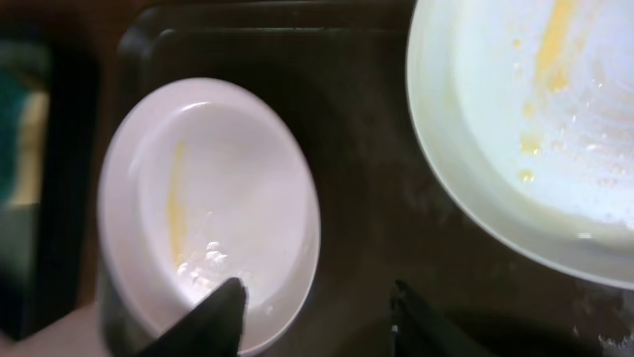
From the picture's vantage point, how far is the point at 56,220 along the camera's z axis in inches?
10.70

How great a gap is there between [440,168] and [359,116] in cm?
6.0

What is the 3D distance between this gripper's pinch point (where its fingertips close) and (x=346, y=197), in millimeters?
105

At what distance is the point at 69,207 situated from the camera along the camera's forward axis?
0.278m

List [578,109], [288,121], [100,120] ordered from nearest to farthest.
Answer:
[578,109], [288,121], [100,120]

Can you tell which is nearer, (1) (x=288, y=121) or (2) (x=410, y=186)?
(2) (x=410, y=186)

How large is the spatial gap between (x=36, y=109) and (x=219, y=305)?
0.317 metres

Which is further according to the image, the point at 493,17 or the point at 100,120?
the point at 100,120

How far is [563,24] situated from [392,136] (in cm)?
8.9

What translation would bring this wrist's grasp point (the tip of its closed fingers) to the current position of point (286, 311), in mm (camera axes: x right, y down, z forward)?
(-17, 51, 109)

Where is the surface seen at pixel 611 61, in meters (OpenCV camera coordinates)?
(0.126, -0.049, 0.135)

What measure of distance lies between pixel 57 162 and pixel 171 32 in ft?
0.470

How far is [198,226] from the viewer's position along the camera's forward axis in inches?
9.48

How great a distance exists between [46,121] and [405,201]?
0.920ft

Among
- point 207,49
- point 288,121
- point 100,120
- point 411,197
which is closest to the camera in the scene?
point 411,197

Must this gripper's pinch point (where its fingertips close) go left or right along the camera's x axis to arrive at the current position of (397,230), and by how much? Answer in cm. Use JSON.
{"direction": "right", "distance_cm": 4.8}

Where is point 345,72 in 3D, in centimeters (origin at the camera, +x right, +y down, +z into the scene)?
(1.9, -6.3, 19.3)

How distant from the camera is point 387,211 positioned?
0.610 feet

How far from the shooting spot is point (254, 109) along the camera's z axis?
0.662 feet

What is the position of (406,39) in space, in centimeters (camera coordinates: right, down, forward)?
(5.2, -7.7, 17.8)

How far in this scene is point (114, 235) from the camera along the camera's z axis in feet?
0.848

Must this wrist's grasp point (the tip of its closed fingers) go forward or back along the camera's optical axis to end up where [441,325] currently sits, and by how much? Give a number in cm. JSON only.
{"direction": "back", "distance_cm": 2.9}

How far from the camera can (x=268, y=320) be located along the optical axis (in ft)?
0.699

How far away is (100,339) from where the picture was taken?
29.1 centimetres

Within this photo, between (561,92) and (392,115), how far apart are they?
0.254 ft

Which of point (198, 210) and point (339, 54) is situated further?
point (198, 210)

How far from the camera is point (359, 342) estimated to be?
0.196 metres
